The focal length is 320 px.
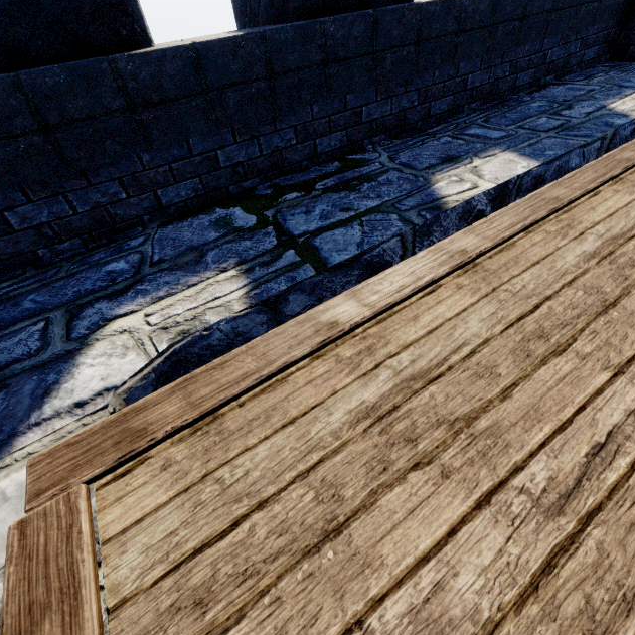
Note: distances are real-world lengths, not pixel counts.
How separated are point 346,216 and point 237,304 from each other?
106cm

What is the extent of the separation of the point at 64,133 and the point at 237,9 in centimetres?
239

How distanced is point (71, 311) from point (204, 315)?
0.84 meters

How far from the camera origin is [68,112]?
199cm

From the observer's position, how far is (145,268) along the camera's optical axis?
2.11 m

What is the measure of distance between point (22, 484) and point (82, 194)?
1923 mm

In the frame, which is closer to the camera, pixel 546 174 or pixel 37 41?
pixel 37 41

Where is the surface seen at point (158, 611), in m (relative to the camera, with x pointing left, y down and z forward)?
(0.42, 0.78, 0.86)

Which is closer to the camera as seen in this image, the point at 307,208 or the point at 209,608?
the point at 209,608

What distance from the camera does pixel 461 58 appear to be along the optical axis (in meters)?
3.36

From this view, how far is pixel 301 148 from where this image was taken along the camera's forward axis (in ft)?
9.66

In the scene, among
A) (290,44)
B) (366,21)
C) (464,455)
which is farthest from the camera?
(366,21)

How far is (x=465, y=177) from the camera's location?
99.3 inches

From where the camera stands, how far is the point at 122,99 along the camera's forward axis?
2.09 metres

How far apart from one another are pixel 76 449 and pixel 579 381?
1859mm

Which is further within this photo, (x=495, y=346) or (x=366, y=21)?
(x=366, y=21)

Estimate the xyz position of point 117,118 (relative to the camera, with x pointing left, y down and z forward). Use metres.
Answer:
(1.33, -1.32, 2.13)

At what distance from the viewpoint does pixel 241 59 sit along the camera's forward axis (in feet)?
7.62

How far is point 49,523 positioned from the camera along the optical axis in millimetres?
1010

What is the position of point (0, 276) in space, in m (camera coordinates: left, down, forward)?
(2.22, -0.29, 2.25)

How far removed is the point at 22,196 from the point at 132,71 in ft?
3.52

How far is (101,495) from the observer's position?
109 cm

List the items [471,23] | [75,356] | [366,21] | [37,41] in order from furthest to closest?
[471,23]
[366,21]
[37,41]
[75,356]
